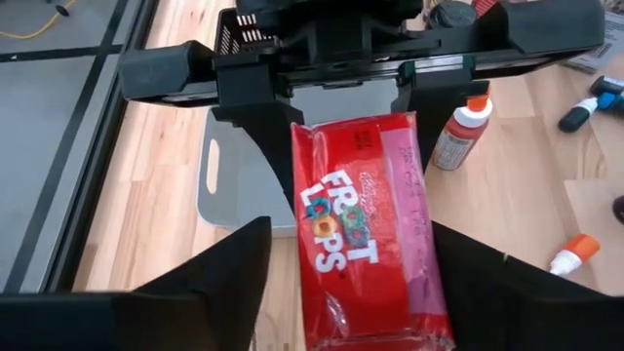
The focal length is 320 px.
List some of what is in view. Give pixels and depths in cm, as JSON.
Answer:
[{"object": "red cereal carton", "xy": [366, 244], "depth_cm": 8.7}]

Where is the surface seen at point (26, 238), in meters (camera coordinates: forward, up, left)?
(1.347, -0.259, 1.242)

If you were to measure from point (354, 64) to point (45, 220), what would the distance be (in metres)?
1.740

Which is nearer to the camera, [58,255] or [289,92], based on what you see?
[289,92]

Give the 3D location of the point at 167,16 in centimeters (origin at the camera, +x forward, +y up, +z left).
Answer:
(50.5, 26.2, 23.8)

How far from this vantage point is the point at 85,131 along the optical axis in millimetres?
1542

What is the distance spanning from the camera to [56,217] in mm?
1370

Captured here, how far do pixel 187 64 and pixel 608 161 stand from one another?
0.412 meters

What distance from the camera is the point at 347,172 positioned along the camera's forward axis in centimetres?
9.4

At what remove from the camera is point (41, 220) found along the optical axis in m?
1.372

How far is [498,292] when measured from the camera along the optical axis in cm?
6.3

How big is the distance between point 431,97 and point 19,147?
208.5 centimetres

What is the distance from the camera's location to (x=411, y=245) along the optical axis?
86mm

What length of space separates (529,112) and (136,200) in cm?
47.3

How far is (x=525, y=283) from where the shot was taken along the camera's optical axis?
62mm

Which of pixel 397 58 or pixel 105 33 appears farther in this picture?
pixel 105 33

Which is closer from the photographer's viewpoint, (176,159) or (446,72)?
(446,72)

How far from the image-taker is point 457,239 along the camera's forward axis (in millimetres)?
84
